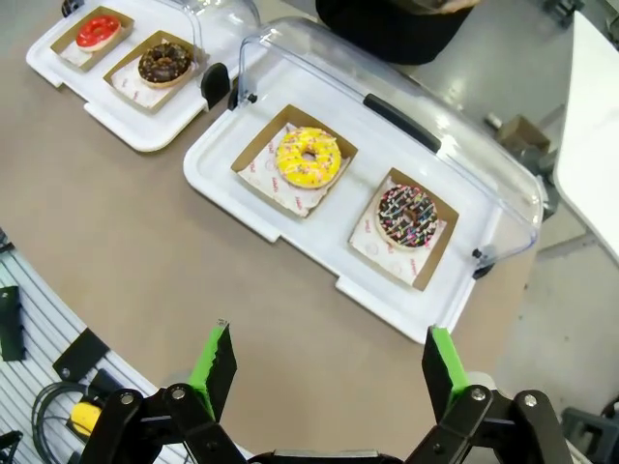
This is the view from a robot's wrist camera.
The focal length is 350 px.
the depth at the spot at pixel (560, 167)? In inches, please. Return JSON.
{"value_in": 25.9}
What depth does the camera see the spot at pixel (480, 236) at? In inches, please. Return JSON.
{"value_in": 21.1}
The spot at pixel (287, 292) or the spot at pixel (315, 95), farther from camera? Return JSON.
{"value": "spot at pixel (315, 95)"}
Please report the distance between the lens and the spot at pixel (521, 135). In inches, please. Return JSON.
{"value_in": 64.9}
the camera and the spot at pixel (78, 257) less than 7 inches apart? Return JSON.
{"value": false}
please estimate depth for the spot at pixel (101, 71)
In inches, please. Return JSON.
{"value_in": 19.3}
Please estimate how far the spot at pixel (101, 71) lies from the spot at pixel (315, 95). In inches, please. Return JSON.
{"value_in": 15.4}
